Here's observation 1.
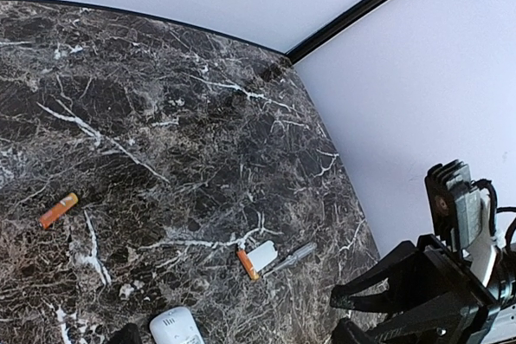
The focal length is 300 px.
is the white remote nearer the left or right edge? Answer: left
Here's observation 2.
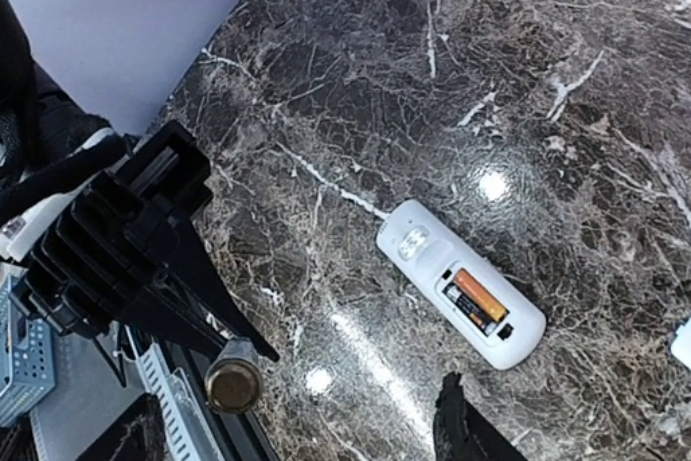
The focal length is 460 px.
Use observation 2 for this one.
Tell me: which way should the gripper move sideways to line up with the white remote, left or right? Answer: right
